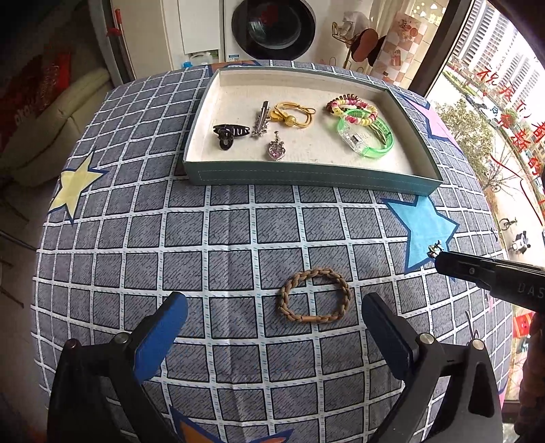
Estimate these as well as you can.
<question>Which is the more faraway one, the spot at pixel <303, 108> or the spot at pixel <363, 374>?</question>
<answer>The spot at pixel <303, 108>.</answer>
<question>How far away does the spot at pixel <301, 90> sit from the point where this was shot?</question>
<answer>28.0 cm.</answer>
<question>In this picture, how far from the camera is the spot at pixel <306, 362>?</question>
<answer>14.4 cm.</answer>
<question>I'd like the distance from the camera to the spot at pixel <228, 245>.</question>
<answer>17.9 cm.</answer>
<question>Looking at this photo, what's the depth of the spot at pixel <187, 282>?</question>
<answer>16.3 cm.</answer>
